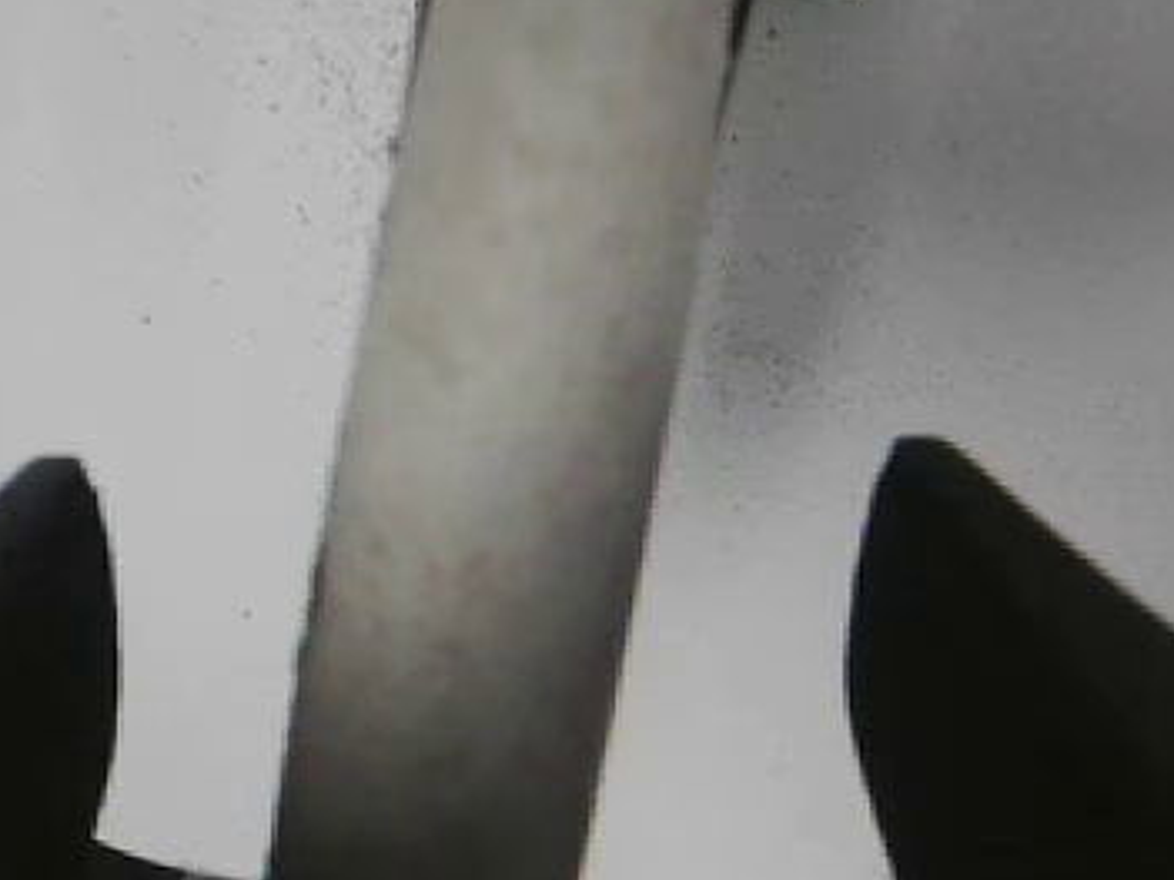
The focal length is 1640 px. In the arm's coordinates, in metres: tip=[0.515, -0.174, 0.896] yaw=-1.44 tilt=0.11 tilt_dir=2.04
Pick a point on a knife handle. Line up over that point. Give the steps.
Knife handle: at (546, 272)
Where the gripper would land: (488, 583)
Error right in the image ≈ 0.004 m
Error up in the image ≈ 0.039 m
Image right, in the arm's axes = (cos(yaw), sin(yaw)) = (cos(-1.44), sin(-1.44)) = (0.130, -0.991)
Image up, in the arm's axes = (-sin(yaw), cos(yaw)) = (0.991, 0.130)
Move = error right × image right + error up × image up = 0.004 × (0.130, -0.991) + 0.039 × (0.991, 0.130) = (0.039, 0.001) m
Goal = tip + move = (0.515, -0.174) + (0.039, 0.001) = (0.554, -0.173) m
Length of the move = √(0.039² + 0.001²) = 0.039 m
Lined up to begin with (within 0.02 m)? 0.039 ≥ 0.02, so no
